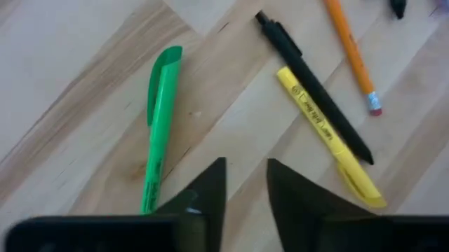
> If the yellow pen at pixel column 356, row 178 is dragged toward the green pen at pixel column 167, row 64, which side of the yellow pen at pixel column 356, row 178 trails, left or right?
right
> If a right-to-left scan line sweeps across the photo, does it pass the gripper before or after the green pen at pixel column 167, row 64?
before
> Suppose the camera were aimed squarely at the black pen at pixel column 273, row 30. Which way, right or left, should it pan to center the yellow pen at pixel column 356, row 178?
right
